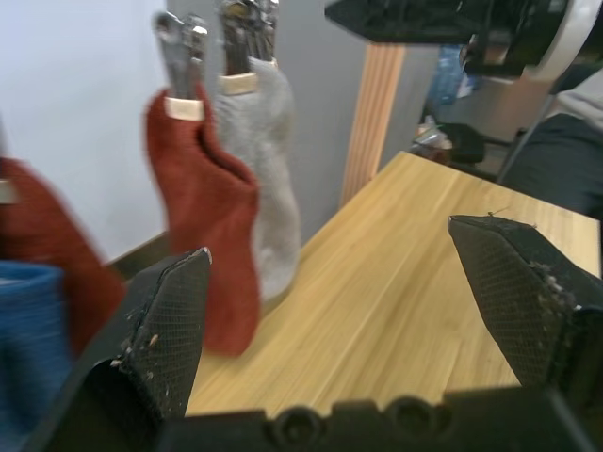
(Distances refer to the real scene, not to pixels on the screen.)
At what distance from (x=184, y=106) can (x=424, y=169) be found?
0.49 metres

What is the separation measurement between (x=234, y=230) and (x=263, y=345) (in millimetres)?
128

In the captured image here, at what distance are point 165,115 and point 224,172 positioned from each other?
44mm

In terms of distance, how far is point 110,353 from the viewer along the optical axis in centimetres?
6.0

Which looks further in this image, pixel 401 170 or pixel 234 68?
pixel 401 170

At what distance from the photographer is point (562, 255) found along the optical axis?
71 mm

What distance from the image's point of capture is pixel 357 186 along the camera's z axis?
1.655 ft

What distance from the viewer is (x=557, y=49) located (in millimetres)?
186

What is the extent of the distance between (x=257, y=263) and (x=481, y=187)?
45.1 cm

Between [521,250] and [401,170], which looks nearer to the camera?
[521,250]

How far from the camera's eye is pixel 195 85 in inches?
7.58

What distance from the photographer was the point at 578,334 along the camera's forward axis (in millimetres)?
60

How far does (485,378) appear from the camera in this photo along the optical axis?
32.7 centimetres

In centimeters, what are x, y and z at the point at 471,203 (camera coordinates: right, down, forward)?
(24.5, -3.1, 54.9)

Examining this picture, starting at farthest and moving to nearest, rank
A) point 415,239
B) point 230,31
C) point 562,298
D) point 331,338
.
point 415,239 > point 331,338 > point 230,31 > point 562,298

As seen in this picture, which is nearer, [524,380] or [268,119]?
[524,380]

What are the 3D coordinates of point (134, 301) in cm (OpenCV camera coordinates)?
(-3.3, 1.5, 7.1)

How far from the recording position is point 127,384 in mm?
61

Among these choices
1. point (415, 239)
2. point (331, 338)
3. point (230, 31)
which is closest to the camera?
point (230, 31)

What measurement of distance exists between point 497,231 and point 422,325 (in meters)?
0.30

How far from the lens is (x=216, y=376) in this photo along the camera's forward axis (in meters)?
0.29

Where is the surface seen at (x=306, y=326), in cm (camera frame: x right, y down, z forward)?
(0.1, 9.1, 33.6)

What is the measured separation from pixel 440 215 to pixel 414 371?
9.95 inches
